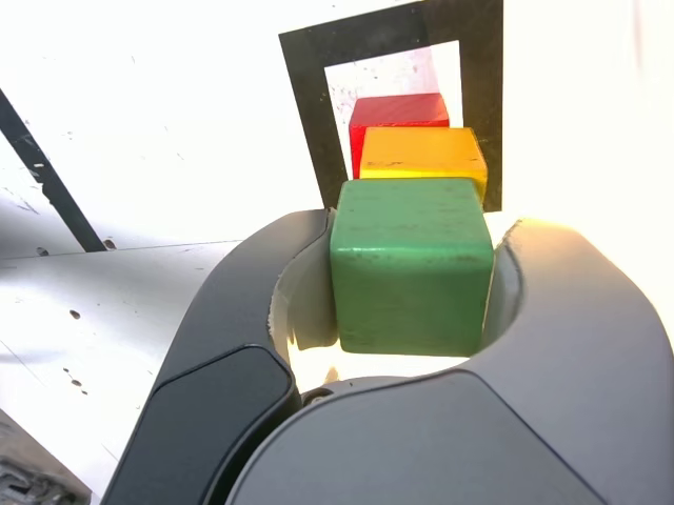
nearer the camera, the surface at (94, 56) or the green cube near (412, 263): The green cube near (412, 263)
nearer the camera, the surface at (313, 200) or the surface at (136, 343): The surface at (313, 200)
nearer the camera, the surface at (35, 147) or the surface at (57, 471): The surface at (35, 147)
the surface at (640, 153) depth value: 19 centimetres
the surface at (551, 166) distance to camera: 20 centimetres
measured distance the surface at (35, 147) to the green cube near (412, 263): 27 centimetres
